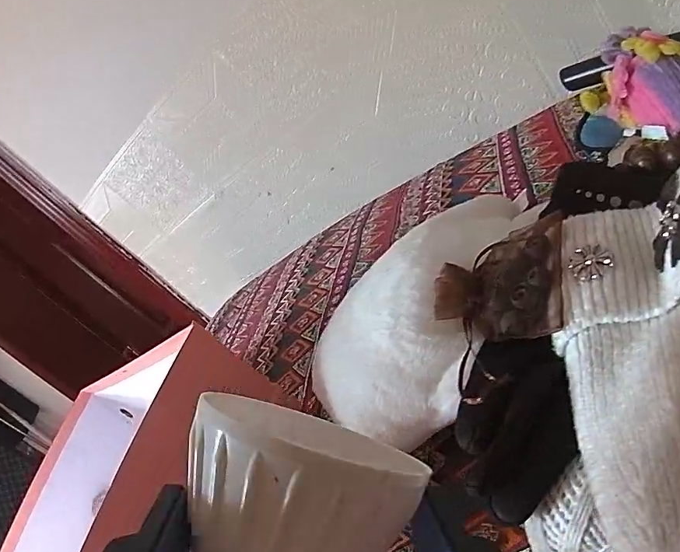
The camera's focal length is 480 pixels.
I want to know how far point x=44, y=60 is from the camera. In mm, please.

Roughly 610 millimetres.

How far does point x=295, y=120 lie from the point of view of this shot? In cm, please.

Roughly 63.1 centimetres.

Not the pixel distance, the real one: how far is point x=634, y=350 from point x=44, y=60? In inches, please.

Roughly 32.6 inches.

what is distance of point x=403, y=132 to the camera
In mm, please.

Roughly 610 millimetres.

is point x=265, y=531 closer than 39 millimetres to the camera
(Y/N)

N.

